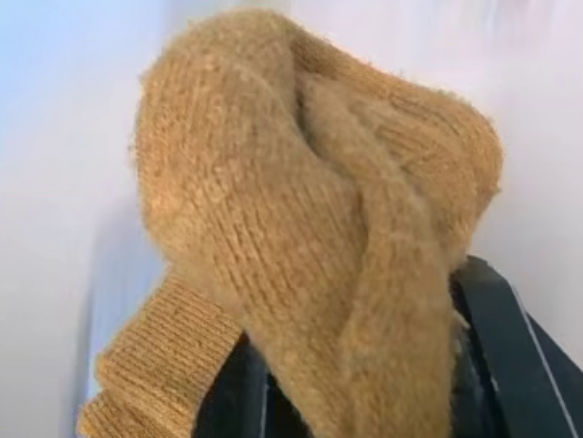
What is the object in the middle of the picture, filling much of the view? a mustard-brown knitted item, likely a sock
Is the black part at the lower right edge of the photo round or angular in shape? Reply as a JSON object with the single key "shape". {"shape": "angular"}
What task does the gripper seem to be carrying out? It seems to be picking up and moving a piece of knitted clothing.
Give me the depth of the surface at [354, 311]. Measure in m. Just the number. 0.062
